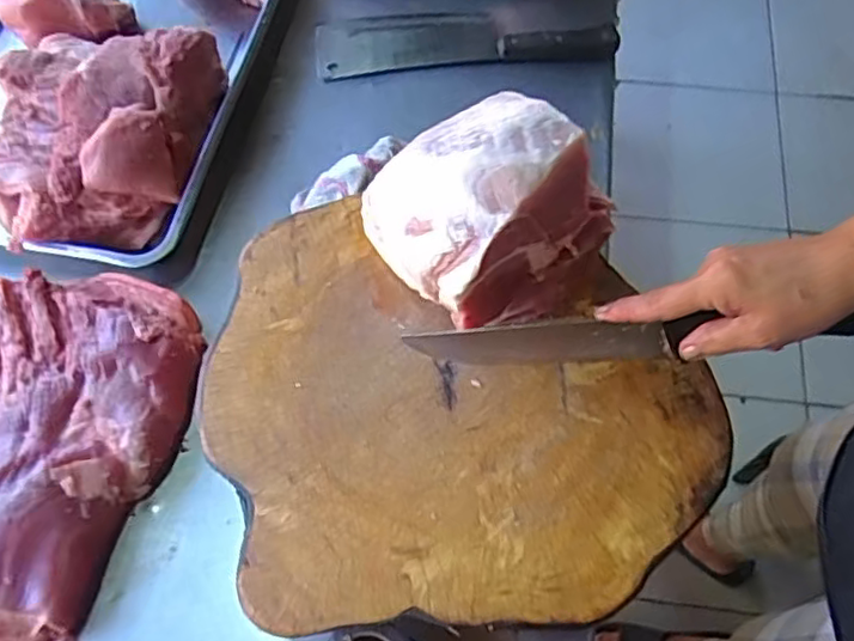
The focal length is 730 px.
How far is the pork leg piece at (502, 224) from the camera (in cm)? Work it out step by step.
Edges: (413, 291), (579, 127)
Real span ≈ 18.6 cm
Span in the image = sqrt((579 - 413)^2 + (291 - 127)^2) = 233 px
Depth = focal length * real span / span in the image = 730 * 18.6 / 233 = 58.3 cm
